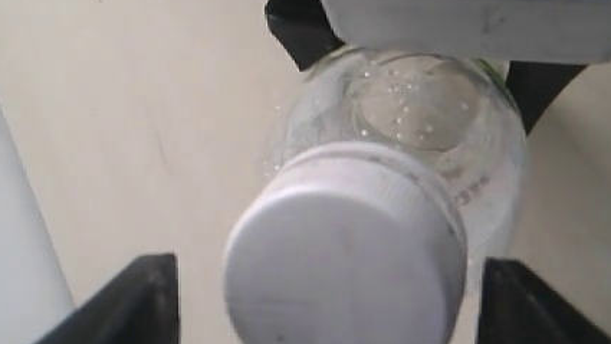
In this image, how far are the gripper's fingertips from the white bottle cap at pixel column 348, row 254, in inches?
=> about 0.5 inches
